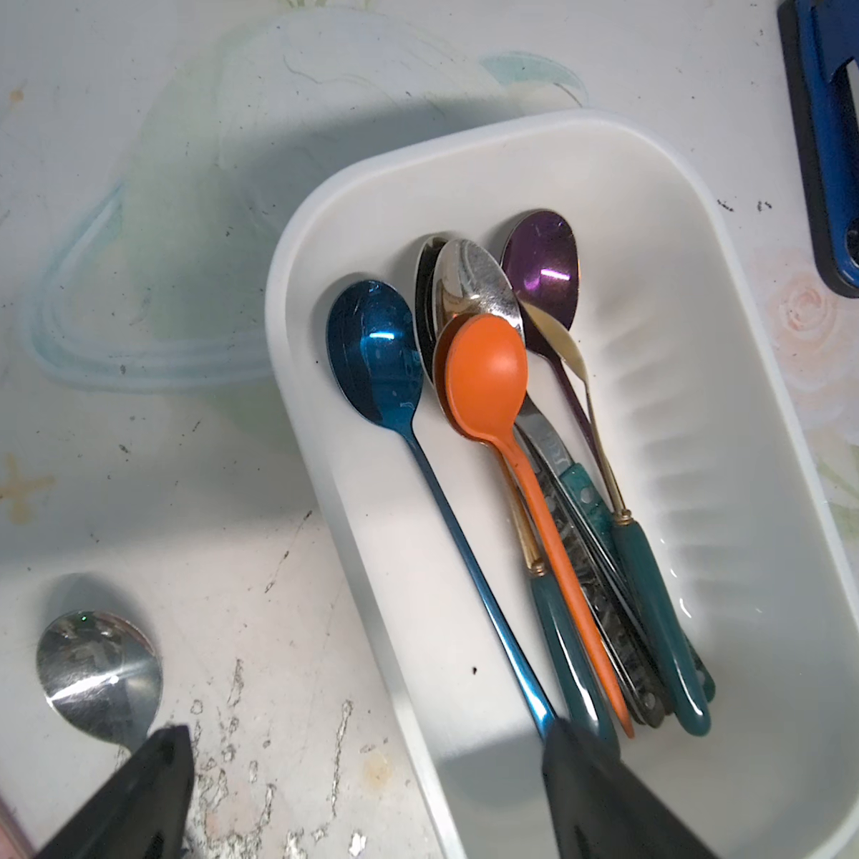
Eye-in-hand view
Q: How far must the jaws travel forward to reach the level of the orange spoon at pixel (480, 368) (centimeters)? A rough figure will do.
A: 12
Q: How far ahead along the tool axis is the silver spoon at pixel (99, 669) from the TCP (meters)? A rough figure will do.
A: 0.05
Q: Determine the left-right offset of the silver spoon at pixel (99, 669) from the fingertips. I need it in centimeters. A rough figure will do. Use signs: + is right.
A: -9
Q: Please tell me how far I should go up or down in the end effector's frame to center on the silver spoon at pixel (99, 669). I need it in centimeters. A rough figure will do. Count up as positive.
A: -4
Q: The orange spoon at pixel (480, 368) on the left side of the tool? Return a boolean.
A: False
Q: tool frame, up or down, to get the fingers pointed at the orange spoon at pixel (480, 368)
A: up
